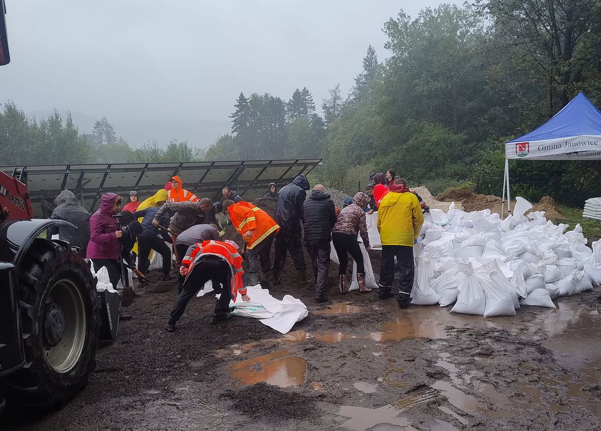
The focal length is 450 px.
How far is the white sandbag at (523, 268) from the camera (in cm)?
598.8
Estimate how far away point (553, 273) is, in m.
6.176
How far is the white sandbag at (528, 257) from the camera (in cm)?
662.5
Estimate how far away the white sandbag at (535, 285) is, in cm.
588.3
